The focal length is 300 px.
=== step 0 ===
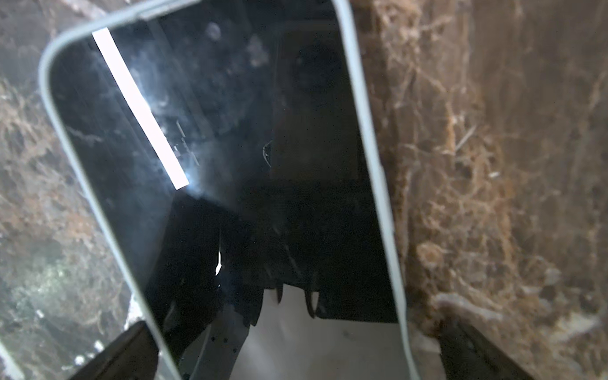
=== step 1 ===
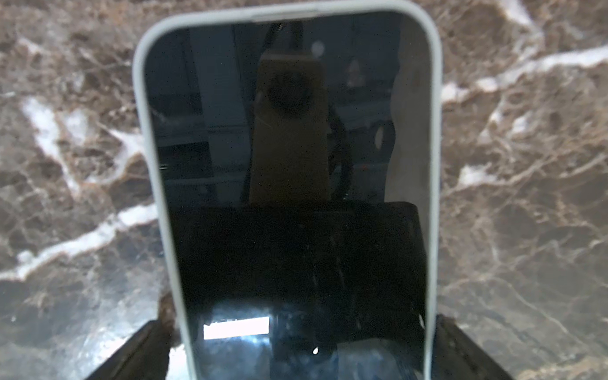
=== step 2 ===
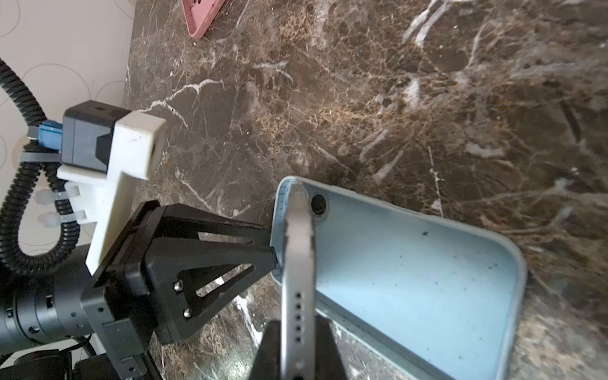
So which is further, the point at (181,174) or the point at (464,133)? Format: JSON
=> {"estimate": "point at (181,174)"}
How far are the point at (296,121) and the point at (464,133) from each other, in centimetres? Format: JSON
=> {"estimate_cm": 11.8}
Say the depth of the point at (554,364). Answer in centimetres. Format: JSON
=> {"estimate_cm": 12.2}
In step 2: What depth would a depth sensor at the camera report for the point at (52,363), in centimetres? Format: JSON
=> {"estimate_cm": 36.0}
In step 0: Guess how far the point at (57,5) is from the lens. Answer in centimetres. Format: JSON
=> {"estimate_cm": 7.2}
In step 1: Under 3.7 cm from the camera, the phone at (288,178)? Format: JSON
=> {"estimate": false}
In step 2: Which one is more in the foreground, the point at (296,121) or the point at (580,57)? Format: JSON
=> {"estimate": "point at (580,57)"}
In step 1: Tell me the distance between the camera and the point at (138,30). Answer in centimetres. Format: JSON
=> {"estimate_cm": 7.5}
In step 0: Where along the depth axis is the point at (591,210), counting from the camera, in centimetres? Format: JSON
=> {"estimate_cm": 8.6}
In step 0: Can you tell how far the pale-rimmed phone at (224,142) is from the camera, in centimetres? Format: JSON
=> {"estimate_cm": 8.1}
